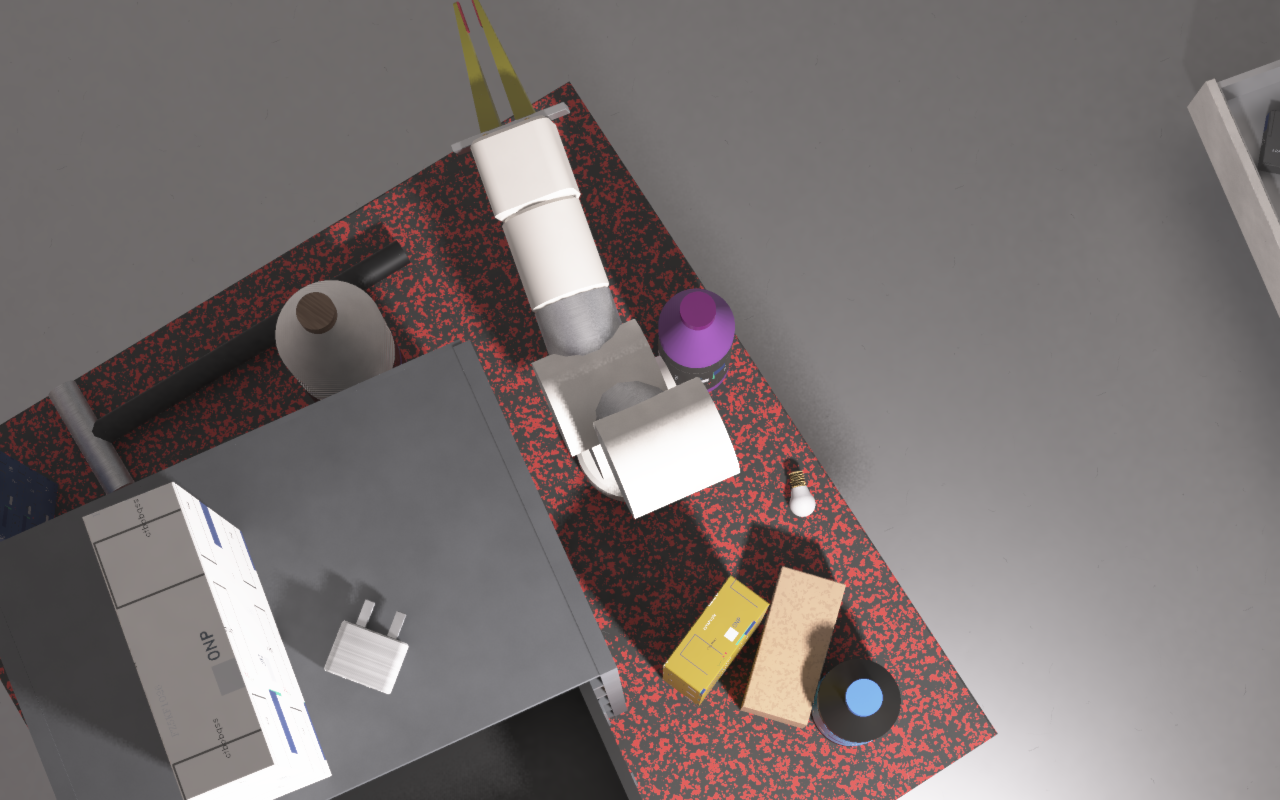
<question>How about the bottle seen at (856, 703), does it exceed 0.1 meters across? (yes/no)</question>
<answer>no</answer>
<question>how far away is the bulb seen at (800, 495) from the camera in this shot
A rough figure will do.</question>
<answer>2.0 meters</answer>
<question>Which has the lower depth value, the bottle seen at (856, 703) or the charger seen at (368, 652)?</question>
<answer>the charger</answer>
